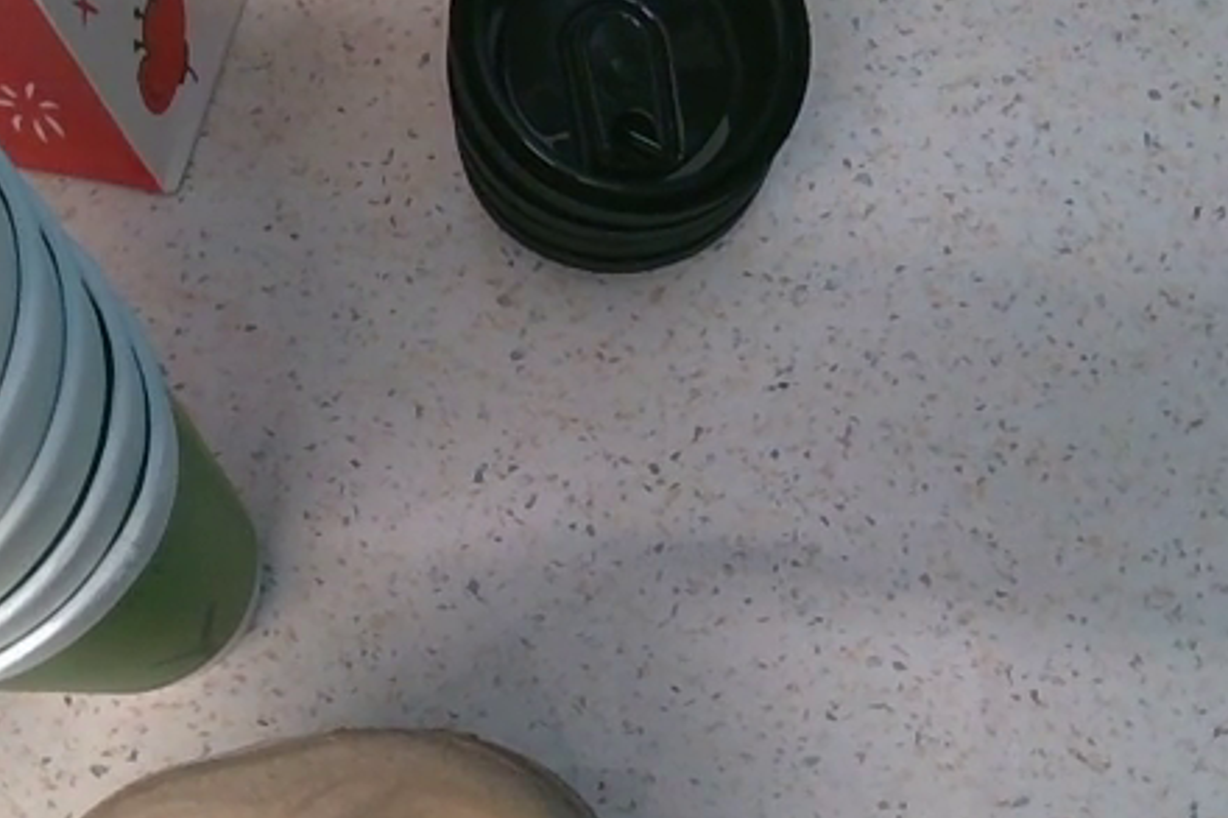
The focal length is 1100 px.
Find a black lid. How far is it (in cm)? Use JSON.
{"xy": [626, 15], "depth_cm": 27.1}
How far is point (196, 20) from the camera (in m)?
0.318
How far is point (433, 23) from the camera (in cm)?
33.7
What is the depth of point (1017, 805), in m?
0.275
